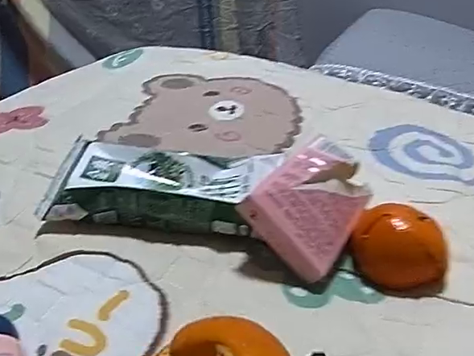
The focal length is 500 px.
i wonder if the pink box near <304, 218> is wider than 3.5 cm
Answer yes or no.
Yes.

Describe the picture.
A green and white packet, a pink carton and shiny orange round objects sit on a pale cloth printed with cartoon designs.

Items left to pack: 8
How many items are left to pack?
There are 8 items left to pack.

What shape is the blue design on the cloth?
The blue design is a spiral.

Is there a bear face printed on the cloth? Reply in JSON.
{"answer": "yes"}

